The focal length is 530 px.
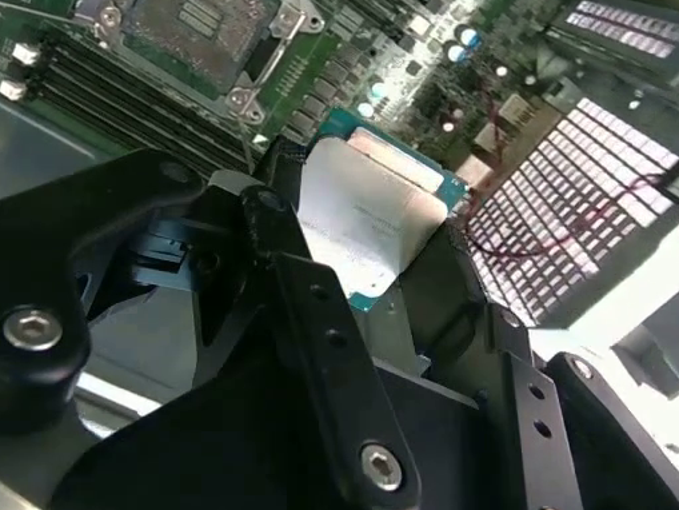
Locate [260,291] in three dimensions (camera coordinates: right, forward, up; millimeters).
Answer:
(-14, 93, -6)

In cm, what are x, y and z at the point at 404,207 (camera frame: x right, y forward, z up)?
(1.8, 14.9, 1.3)

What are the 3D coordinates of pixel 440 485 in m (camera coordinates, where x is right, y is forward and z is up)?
(0.014, 0.076, -0.033)

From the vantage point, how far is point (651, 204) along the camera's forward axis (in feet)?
0.54

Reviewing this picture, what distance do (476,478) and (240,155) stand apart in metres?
0.24

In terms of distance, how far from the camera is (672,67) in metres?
0.17

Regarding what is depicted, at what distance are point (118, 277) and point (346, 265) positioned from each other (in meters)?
0.07

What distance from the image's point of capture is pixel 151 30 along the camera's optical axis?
0.817ft

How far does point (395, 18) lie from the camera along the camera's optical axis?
250 millimetres

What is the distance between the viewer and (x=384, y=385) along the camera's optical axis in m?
0.09

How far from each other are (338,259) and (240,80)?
0.490 ft

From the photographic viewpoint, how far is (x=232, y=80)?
0.865 feet

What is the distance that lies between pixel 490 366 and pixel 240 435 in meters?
0.06

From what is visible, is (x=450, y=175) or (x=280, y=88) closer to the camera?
(x=450, y=175)

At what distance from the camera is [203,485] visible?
0.06 m

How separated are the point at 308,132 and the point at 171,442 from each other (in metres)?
0.23

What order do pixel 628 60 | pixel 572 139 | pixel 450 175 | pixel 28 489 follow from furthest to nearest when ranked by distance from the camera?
pixel 572 139 → pixel 628 60 → pixel 450 175 → pixel 28 489

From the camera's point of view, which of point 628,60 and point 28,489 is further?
point 628,60

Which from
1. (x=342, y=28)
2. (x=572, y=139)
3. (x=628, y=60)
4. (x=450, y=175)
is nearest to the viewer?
(x=450, y=175)

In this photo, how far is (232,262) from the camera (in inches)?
4.27

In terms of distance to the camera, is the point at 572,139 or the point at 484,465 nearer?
the point at 484,465

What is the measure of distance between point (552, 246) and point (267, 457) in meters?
0.16

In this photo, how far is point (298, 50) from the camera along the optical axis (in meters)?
0.26
